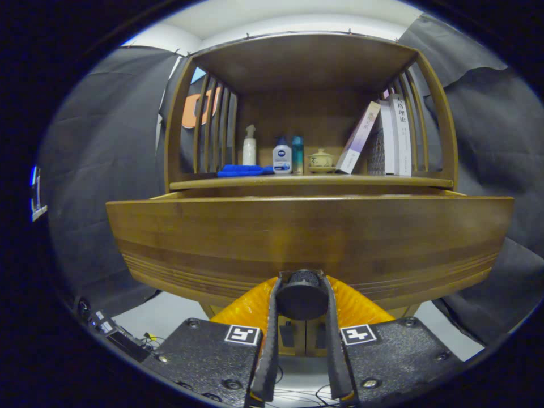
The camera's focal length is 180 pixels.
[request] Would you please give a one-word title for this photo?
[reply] Cabinet
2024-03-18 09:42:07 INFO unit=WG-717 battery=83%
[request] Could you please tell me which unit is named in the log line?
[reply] WG-717
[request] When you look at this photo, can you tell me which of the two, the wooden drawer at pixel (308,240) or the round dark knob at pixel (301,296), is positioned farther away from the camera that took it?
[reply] Probably the wooden drawer.
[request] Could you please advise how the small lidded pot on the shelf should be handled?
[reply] Gently, keeping it upright
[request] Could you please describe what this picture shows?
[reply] A gripper with orange and black fingers is in front of a wooden cabinet with an open drawer and a shelf holding bottles, a small lidded pot, books and a blue item.
